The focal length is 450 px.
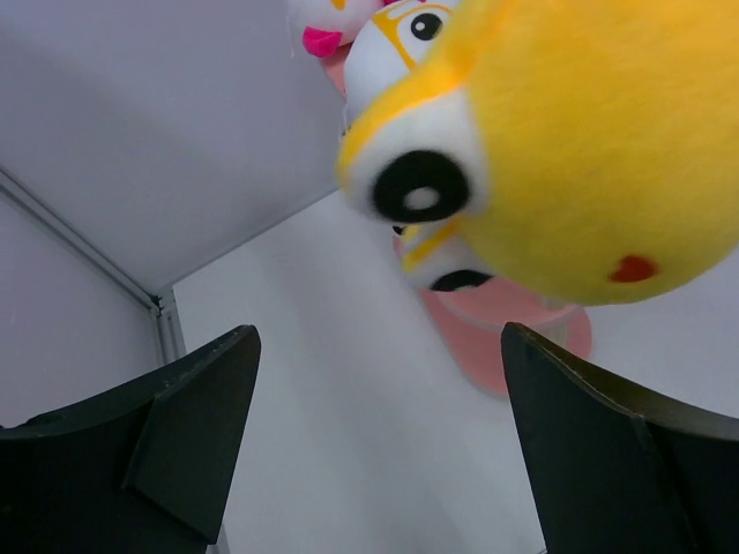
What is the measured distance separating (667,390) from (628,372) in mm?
44

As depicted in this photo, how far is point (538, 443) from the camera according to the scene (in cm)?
11.3

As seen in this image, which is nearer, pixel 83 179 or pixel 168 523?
pixel 168 523

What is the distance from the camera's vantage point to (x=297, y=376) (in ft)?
2.252

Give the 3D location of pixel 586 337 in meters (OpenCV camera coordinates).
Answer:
(0.267, 0.076, 0.570)

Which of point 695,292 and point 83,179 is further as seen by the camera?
point 83,179

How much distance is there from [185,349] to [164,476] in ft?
2.529

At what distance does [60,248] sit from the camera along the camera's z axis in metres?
0.741

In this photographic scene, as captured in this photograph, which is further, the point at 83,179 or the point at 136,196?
the point at 136,196

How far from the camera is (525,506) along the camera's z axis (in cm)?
49.6

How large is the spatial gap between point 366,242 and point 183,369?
71.6cm

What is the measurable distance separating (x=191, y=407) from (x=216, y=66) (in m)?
0.748

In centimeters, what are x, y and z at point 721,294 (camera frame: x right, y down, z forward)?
(44.2, 2.2, 57.0)

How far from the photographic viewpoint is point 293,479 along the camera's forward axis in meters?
0.593

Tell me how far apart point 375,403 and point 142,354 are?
44.6cm

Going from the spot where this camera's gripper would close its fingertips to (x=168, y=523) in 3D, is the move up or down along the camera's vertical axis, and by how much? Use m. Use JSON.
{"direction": "down", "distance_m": 0.029}

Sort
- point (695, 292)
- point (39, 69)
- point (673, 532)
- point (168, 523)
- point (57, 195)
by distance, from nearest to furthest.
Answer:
point (673, 532) < point (168, 523) < point (695, 292) < point (39, 69) < point (57, 195)

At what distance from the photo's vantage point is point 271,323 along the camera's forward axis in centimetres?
76.7

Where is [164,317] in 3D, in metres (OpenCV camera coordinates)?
(-0.415, 0.079, 0.883)

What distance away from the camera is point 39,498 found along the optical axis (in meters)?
0.058

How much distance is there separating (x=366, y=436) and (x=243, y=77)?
0.599m

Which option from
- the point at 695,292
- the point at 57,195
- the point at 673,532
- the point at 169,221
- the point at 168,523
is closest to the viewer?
the point at 673,532

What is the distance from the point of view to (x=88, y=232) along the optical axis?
79.1 cm

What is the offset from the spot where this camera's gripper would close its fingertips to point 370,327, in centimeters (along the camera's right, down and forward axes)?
(-0.9, 5.7, 55.2)

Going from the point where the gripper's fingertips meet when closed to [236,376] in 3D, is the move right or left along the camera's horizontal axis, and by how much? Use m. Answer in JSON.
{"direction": "left", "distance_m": 0.040}

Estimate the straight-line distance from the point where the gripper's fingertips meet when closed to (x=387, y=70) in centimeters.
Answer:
21.9

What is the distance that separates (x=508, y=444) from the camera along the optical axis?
539mm
